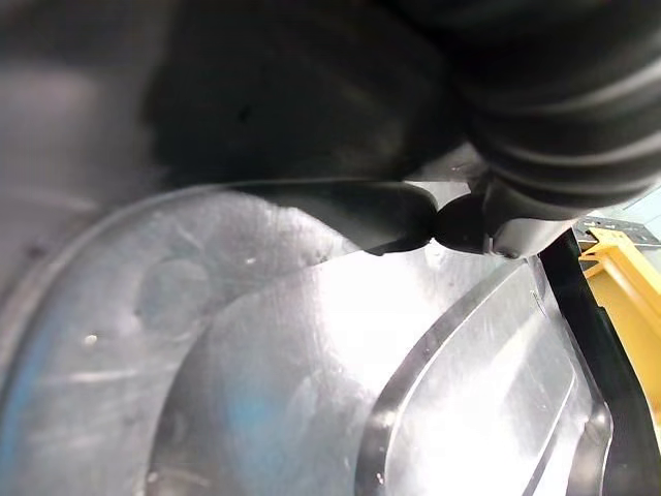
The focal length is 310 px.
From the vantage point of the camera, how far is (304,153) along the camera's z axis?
67 mm

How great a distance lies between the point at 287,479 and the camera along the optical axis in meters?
0.07

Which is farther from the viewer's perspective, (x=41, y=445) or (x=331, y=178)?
(x=331, y=178)

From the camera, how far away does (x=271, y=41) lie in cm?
4.4

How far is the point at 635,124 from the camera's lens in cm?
4.2

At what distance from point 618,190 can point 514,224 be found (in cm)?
2.2

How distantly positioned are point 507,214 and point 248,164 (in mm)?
58

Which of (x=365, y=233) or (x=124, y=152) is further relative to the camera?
(x=365, y=233)

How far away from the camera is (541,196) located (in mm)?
59

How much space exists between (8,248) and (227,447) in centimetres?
5.1

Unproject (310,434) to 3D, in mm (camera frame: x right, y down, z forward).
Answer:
(-7, 41, 74)

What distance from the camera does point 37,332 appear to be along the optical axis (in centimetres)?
5.1

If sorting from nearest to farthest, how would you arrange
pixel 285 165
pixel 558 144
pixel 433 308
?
1. pixel 558 144
2. pixel 285 165
3. pixel 433 308

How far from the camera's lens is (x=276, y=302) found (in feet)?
0.25

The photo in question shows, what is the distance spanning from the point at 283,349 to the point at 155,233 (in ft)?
0.12

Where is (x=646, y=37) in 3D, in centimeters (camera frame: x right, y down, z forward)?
(3.8, -2.8, 3.8)

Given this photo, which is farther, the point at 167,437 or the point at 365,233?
the point at 365,233

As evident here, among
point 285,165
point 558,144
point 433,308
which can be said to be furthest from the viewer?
point 433,308

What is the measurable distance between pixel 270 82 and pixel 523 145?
0.04m

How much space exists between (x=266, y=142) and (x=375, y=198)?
0.117 feet

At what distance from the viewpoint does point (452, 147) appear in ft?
0.25

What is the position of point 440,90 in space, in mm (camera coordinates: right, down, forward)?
(18, -30, 56)

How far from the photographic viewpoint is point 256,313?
0.07 metres
